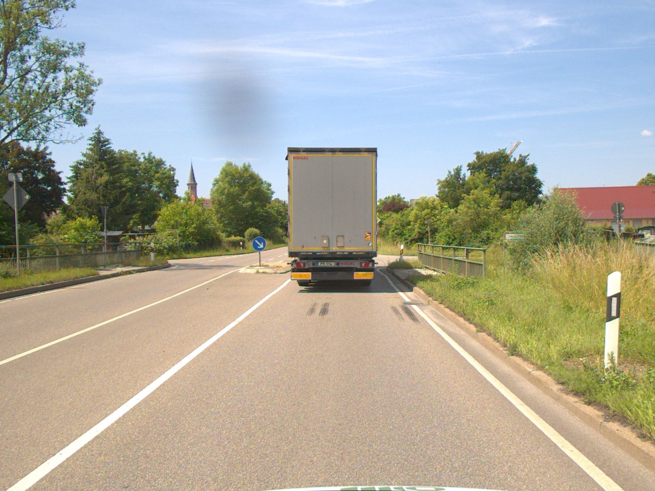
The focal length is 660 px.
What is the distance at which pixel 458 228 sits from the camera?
59.4 metres

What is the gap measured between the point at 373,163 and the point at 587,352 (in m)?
11.3

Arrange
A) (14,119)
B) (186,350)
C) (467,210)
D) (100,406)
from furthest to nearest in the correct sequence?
(467,210) > (14,119) > (186,350) > (100,406)

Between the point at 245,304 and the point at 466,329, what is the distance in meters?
5.98

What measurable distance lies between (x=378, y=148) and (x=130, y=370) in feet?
39.1

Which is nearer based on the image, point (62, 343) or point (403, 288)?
point (62, 343)

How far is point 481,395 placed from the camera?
6.55m

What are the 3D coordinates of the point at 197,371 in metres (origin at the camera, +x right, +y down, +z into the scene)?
(-1.52, 1.41, 7.84)

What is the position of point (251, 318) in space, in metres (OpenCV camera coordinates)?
(-1.47, 1.35, 12.92)

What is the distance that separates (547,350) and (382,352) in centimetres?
240

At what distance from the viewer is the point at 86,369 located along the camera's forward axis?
7856 mm

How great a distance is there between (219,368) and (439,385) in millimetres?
2650

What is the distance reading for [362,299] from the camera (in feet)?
54.8

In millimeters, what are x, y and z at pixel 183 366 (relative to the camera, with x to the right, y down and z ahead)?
(-1727, 1388, 8044)

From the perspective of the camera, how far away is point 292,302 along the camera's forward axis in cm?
1607

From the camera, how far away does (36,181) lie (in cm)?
7790

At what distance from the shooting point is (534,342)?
8213mm

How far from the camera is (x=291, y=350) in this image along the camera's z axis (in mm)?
9279

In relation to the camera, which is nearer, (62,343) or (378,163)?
(62,343)

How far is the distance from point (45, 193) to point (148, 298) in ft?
221

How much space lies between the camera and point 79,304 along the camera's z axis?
15.6m

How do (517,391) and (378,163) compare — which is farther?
(378,163)

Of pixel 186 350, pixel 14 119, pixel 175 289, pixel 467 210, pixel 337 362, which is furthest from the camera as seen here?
pixel 467 210
